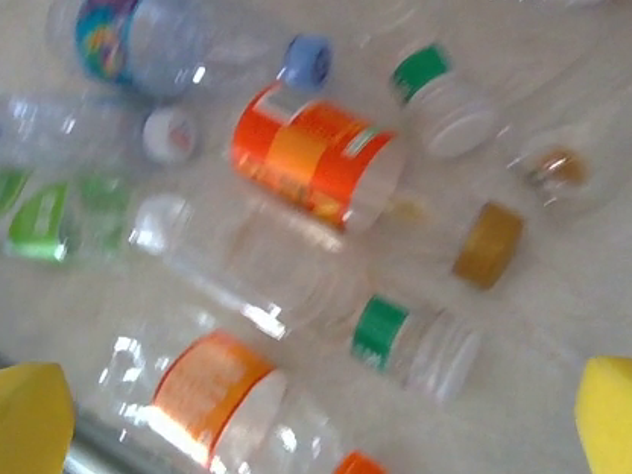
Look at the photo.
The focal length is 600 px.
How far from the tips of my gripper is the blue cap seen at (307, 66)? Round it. About 26 centimetres
